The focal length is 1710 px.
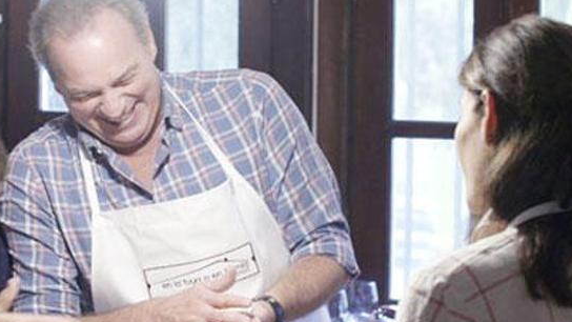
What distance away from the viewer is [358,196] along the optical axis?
446cm

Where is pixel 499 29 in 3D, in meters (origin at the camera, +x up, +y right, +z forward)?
(0.16, 0.27, 2.13)

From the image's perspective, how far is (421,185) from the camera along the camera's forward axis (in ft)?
14.5

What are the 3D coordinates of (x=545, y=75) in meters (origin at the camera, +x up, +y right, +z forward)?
(0.10, 0.31, 2.04)

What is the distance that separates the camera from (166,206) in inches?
115

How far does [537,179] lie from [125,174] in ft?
3.46

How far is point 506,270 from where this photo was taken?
6.63ft

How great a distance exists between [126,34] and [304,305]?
55 cm

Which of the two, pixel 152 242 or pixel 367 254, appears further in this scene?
pixel 367 254

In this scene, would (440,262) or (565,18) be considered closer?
(440,262)

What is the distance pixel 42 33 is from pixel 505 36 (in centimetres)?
105

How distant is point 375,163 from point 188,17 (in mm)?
638

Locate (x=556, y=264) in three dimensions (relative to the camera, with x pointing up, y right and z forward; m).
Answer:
(-0.12, 0.32, 2.02)

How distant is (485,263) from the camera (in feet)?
6.64

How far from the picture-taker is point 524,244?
80.2 inches

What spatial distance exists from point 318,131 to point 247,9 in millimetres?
365

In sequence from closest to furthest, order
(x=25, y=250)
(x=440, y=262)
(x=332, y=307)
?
1. (x=440, y=262)
2. (x=25, y=250)
3. (x=332, y=307)

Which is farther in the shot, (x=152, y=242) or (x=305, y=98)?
(x=305, y=98)

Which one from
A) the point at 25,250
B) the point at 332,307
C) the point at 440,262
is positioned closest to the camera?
the point at 440,262

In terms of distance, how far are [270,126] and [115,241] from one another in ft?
1.18

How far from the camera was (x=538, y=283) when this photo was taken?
6.60 feet

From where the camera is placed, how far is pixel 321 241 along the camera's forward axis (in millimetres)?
3000

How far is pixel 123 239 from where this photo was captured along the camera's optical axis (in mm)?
2891
